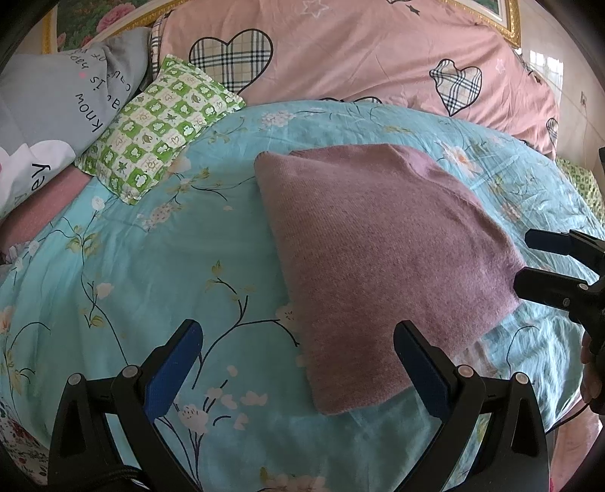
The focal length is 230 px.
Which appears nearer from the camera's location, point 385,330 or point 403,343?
point 403,343

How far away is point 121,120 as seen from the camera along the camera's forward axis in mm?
319

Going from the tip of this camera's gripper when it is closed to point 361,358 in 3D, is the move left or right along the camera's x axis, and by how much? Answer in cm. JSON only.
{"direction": "right", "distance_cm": 4.0}

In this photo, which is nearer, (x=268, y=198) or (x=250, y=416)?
(x=250, y=416)

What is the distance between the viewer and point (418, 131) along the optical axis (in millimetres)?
415

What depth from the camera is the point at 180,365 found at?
8.2cm

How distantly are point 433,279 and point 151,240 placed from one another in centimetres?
31.6

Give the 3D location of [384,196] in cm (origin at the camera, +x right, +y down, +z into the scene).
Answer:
(8.0, -5.4, 20.3)

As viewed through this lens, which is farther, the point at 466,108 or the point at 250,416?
the point at 466,108

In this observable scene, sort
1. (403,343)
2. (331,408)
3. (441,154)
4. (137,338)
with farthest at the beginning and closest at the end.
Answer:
1. (441,154)
2. (137,338)
3. (331,408)
4. (403,343)

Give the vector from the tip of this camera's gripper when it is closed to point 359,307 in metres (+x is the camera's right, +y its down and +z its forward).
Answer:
(0.040, 0.000, 0.015)

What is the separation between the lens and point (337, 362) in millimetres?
135

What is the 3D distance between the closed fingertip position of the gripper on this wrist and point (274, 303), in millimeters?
76

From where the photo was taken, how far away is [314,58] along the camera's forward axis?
40.5cm

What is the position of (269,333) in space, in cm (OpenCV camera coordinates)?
(-2.3, 6.5, 18.3)

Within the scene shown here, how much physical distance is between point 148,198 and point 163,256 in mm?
163

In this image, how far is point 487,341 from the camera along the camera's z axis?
15.6 cm

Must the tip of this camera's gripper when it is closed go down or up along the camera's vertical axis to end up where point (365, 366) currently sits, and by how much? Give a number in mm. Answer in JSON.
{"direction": "down", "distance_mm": 35}

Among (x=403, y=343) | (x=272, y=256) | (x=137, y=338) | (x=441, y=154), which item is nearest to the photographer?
(x=403, y=343)

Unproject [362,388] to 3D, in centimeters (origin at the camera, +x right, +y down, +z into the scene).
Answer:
(3.9, 8.2, 12.2)

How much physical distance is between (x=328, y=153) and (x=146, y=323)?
0.968ft

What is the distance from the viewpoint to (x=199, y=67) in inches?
16.13

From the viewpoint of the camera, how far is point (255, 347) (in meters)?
0.17

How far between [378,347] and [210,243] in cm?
20.7

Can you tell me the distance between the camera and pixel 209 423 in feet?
0.42

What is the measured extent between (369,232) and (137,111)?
0.51 metres

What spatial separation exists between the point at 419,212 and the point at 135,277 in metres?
0.30
